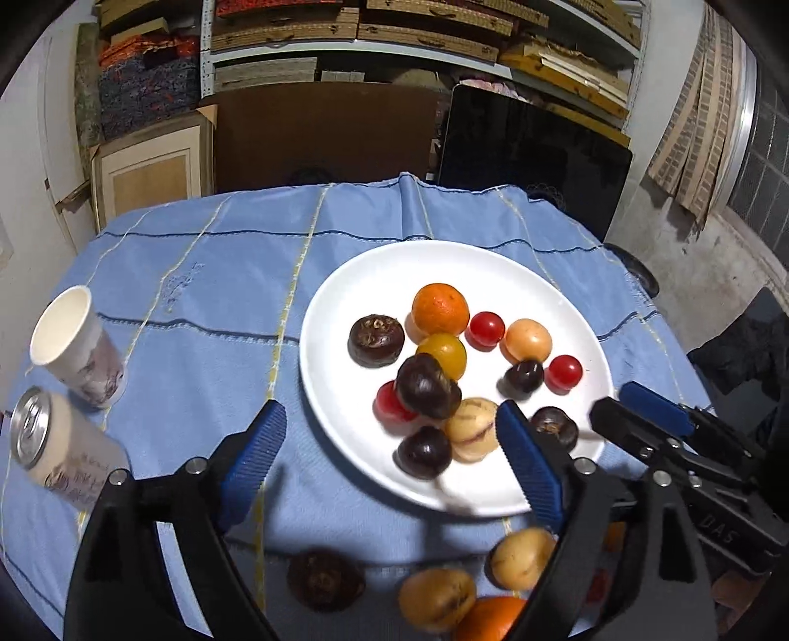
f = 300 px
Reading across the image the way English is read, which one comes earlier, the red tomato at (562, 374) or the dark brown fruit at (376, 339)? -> the dark brown fruit
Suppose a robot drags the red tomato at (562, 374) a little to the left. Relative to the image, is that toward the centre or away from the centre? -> toward the centre
